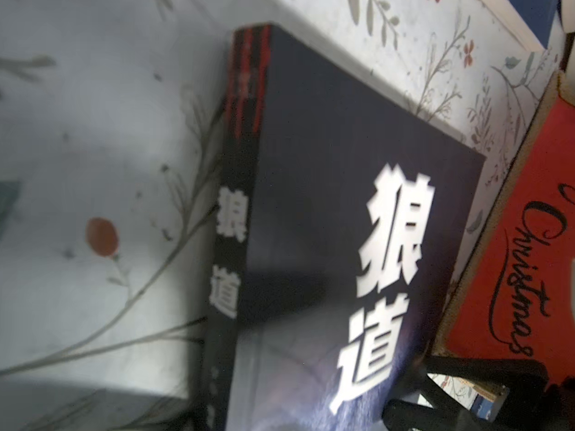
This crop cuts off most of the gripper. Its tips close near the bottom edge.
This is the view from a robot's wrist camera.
distance from fingertips to the dark wolf-cover book at (348,188): 7 cm
